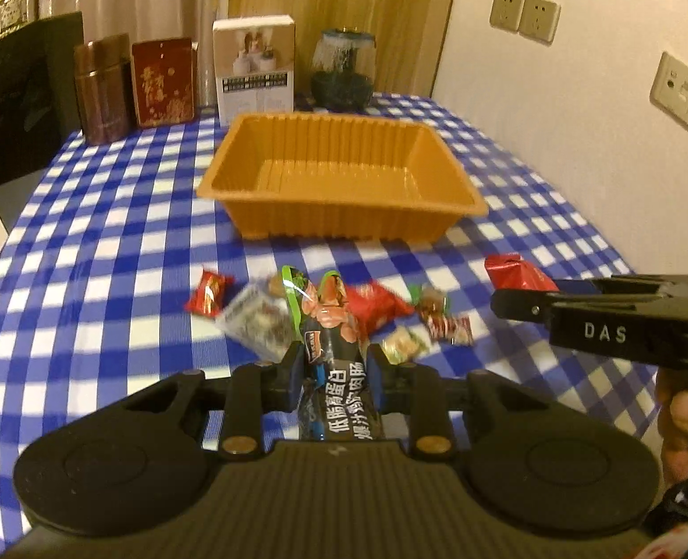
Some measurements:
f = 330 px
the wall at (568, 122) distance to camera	43 centimetres
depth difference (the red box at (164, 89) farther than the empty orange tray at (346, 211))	14 centimetres
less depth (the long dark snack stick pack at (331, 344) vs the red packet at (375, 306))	the long dark snack stick pack
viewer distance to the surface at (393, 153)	44 centimetres
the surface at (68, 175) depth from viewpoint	36 centimetres
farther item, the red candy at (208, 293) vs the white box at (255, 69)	the white box
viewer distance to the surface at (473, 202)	30 centimetres
